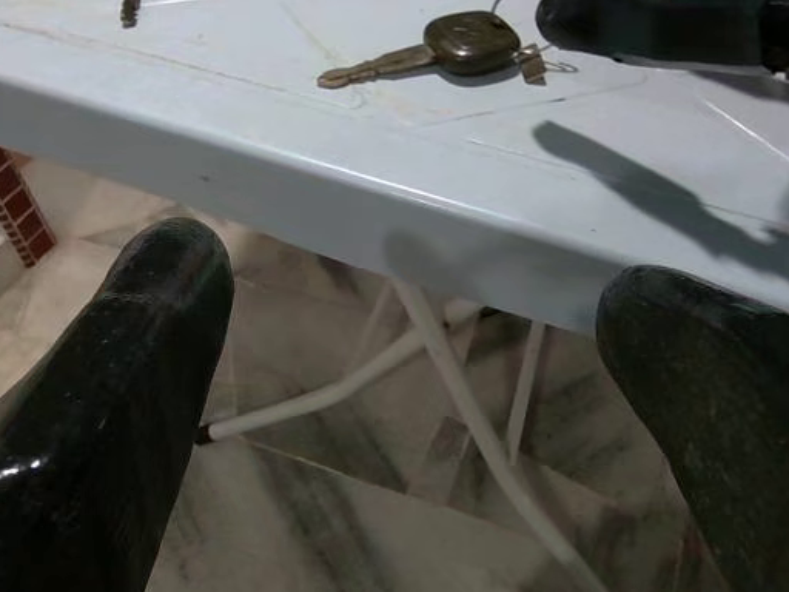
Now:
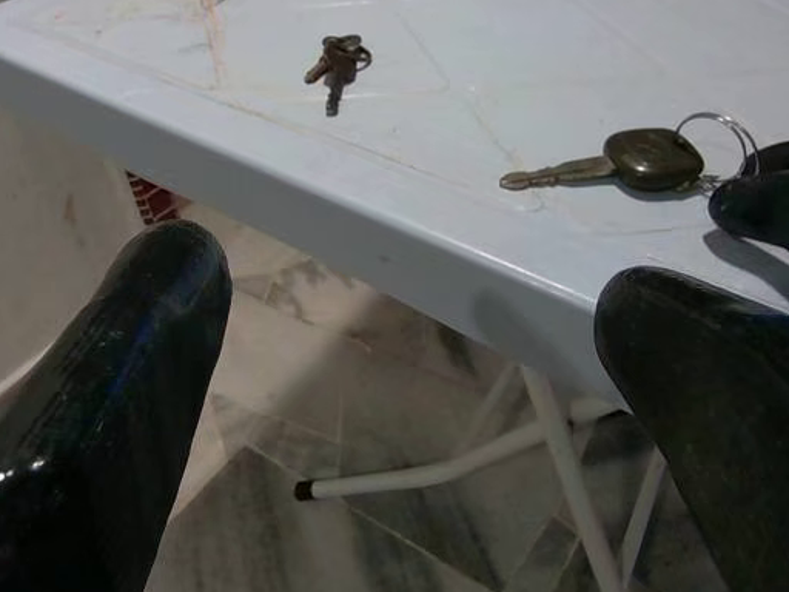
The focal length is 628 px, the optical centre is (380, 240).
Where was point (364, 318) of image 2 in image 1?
[241, 255]
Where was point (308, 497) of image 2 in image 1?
[208, 440]
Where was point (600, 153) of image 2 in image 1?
[420, 42]
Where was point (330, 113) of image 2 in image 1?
[126, 24]
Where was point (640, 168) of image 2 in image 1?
[459, 53]
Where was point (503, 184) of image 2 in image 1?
[321, 83]
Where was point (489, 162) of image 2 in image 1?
[306, 62]
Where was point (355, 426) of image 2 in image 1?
[245, 363]
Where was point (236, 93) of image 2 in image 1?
[12, 10]
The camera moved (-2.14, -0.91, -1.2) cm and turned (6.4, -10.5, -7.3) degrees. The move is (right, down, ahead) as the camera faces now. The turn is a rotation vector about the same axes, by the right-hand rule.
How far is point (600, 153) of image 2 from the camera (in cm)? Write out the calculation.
Match in image 1: (420, 42)
Lens distortion: small
Without the rotation = (420, 42) rotated by (-6.4, 10.5, 7.3) degrees = (556, 126)
Disparity in x = 556 - 600 = -44 px
Pixels from centre = 556 - 380 = 176 px
Depth = (focal length * move right - pixels from centre * move ahead) / disparity = (628 * (-2.14) - 176 * (-1.2)) / (-44) = (-1343.92 - (-211.2)) / (-44) = -1132.72 / (-44) = 25.7 cm
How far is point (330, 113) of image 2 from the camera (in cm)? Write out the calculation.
Match in image 1: (126, 24)
Lens distortion: small
Without the rotation = (126, 24) rotated by (-6.4, 10.5, 7.3) degrees = (280, 88)
Disparity in x = 280 - 330 = -50 px
Pixels from centre = 280 - 380 = -100 px
Depth = (focal length * move right - pixels from centre * move ahead) / disparity = (628 * (-2.14) - (-100) * (-1.2)) / (-50) = (-1343.92 - 120) / (-50) = -1463.92 / (-50) = 29.3 cm
